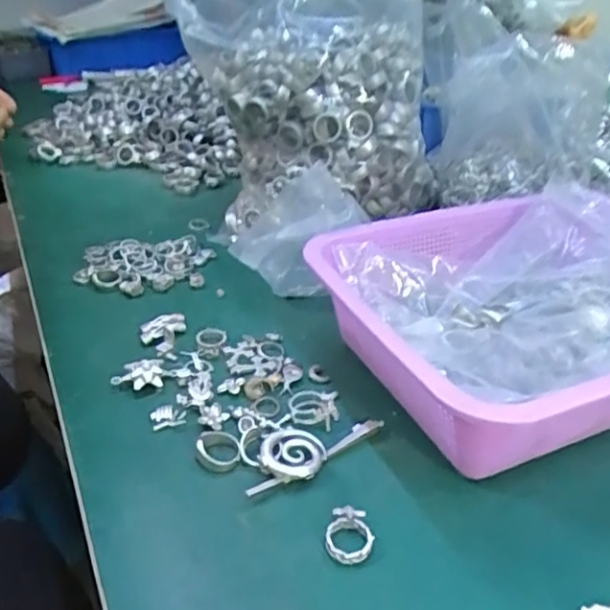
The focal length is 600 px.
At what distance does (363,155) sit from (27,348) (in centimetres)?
54.4

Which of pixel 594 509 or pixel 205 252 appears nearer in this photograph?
pixel 594 509

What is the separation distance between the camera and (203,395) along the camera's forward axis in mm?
404

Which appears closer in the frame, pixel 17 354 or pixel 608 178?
pixel 608 178

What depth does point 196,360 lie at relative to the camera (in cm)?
44.3

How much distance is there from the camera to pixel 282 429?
0.380 meters

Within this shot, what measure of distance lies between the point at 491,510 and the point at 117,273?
36.7 centimetres

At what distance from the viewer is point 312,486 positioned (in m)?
0.344

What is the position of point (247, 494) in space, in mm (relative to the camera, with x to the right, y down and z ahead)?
(-32, 107, 339)

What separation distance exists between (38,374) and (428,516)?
678 mm

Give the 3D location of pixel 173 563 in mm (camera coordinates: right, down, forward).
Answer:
(-68, 133, 309)

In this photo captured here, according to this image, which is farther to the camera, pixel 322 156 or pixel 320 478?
pixel 322 156

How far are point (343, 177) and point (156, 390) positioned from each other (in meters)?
0.260

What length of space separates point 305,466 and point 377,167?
0.306 meters

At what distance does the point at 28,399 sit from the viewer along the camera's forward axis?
2.927ft

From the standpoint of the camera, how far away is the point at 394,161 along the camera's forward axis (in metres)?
0.565

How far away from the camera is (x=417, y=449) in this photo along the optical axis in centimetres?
38.3

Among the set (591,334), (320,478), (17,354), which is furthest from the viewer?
(17,354)

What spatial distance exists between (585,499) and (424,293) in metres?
0.181

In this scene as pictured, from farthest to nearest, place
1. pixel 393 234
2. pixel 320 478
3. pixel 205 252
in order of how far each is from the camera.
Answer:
pixel 205 252, pixel 393 234, pixel 320 478

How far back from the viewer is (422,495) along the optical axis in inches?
13.78

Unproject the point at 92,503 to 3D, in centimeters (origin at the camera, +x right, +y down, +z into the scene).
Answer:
(-11.8, 11.0, 33.5)

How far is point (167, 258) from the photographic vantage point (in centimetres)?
56.1
